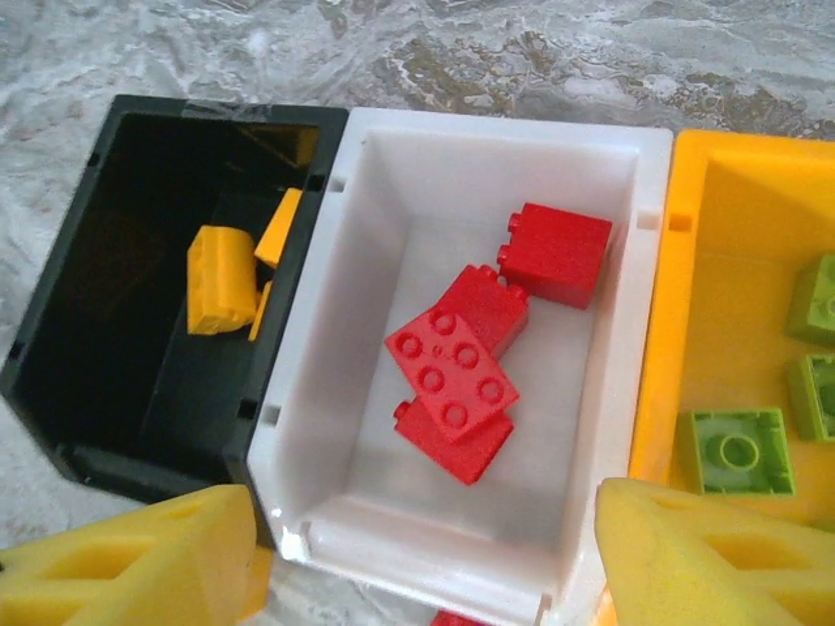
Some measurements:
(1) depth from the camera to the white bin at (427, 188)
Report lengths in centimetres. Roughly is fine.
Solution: 23 cm from the camera.
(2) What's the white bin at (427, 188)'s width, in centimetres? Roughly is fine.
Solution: That'd be about 12 cm.
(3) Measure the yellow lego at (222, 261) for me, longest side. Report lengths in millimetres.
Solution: 53 mm end to end.
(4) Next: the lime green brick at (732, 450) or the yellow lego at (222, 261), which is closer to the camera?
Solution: The closer one is the lime green brick.
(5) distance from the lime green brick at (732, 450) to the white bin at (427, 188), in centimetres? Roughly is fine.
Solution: That's roughly 16 cm.
